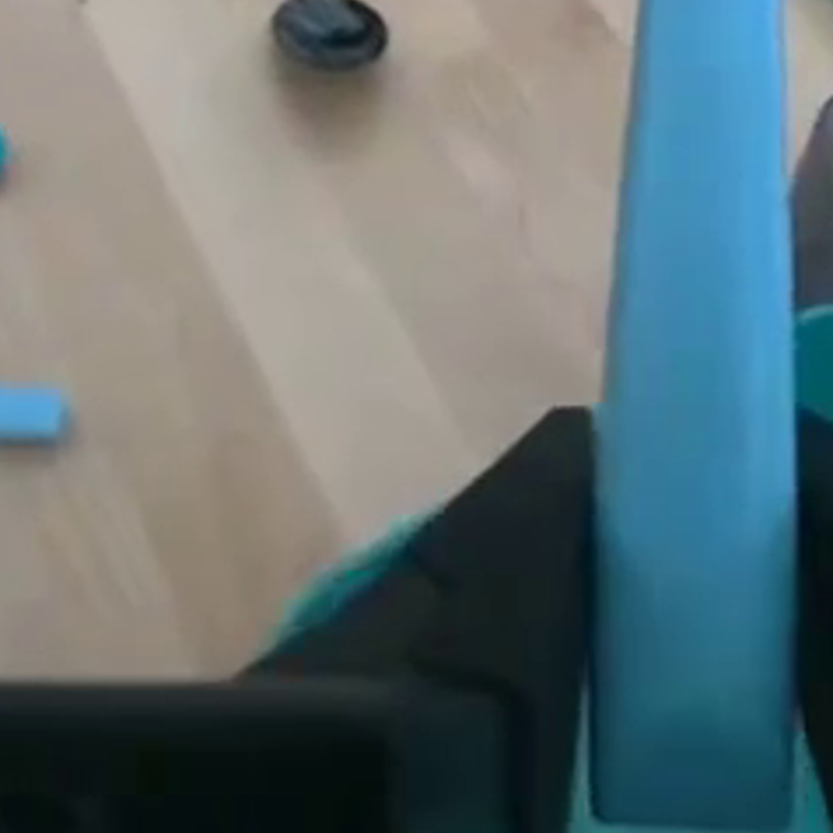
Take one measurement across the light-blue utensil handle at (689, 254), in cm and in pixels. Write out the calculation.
Real span: about 1.4 cm
Opposite edges: (617, 253), (789, 256)
Apparent span = sqrt((789 - 617)^2 + (256 - 253)^2) = 172 px
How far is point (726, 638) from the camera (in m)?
0.081
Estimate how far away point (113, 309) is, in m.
0.344
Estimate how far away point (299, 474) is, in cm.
32.9
